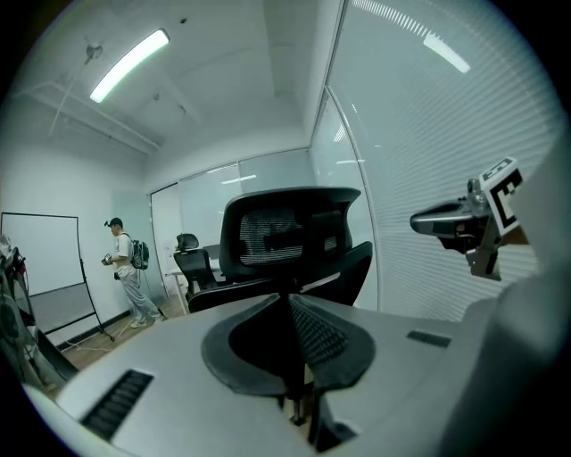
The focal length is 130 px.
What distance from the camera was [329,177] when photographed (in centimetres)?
164.4

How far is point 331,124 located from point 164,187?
132.24 inches

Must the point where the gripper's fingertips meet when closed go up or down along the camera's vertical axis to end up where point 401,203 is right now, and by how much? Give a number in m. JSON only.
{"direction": "up", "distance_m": 0.199}

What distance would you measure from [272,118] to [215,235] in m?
2.557

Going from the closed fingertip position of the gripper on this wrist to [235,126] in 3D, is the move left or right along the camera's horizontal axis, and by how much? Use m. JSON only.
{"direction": "left", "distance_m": 1.035}

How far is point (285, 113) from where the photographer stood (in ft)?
7.427

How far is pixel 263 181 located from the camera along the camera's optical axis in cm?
225.8

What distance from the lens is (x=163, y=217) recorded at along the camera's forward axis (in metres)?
2.330

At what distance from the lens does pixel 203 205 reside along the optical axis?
7.486 feet

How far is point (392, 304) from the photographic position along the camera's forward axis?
2.578ft

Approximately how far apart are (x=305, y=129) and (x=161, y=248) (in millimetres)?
3861

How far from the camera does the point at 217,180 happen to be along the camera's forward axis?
2279mm

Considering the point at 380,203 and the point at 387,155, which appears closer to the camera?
the point at 387,155

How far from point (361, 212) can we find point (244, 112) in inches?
119.71

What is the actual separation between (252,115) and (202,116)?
3.815ft

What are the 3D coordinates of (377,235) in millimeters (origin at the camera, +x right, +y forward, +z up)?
(705, 919, -51)

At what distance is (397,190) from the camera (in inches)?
25.71

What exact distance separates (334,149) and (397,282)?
1414mm

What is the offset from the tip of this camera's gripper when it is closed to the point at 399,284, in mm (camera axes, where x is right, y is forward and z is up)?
(762, 610, -326)

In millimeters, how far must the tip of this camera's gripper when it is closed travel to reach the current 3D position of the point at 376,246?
1101

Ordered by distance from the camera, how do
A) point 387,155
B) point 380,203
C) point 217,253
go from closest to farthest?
point 387,155 < point 380,203 < point 217,253

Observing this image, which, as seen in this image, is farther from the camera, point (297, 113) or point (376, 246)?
point (297, 113)

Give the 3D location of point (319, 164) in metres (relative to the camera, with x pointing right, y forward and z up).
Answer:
(0.513, 1.902, 0.973)

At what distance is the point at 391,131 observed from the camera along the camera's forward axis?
1.832ft

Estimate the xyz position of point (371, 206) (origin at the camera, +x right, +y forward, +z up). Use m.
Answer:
(0.665, 0.940, 0.171)

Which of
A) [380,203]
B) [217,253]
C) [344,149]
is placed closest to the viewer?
[380,203]

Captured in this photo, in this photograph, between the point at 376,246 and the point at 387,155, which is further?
the point at 376,246
